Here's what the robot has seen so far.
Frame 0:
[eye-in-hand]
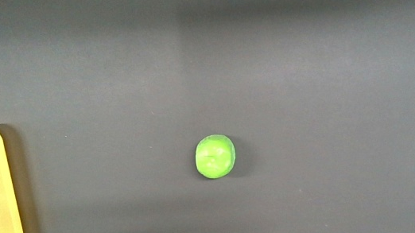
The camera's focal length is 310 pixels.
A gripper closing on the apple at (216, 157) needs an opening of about 0.07 metres.
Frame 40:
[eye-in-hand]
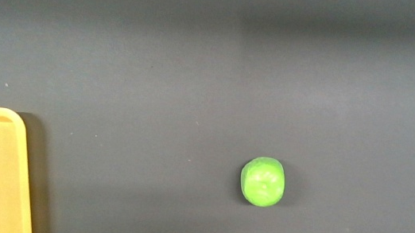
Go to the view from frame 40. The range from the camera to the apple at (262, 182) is 0.45 metres.
